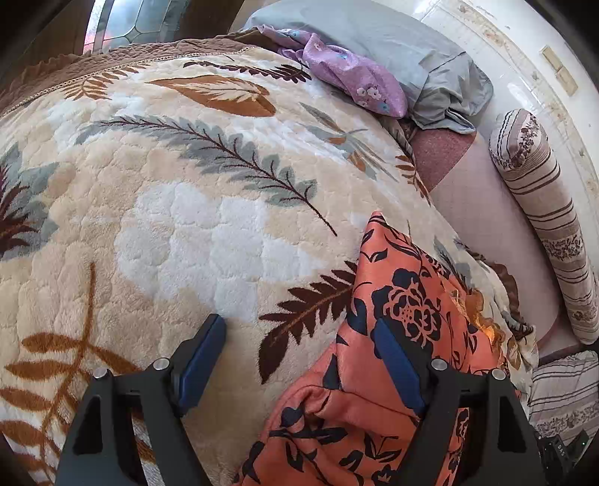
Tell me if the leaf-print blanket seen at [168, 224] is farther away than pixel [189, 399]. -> yes
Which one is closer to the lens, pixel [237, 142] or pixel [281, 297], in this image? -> pixel [281, 297]
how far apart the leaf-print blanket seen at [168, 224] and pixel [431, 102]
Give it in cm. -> 48.0
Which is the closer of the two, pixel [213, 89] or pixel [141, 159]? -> pixel [141, 159]
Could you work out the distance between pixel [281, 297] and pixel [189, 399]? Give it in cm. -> 8.2
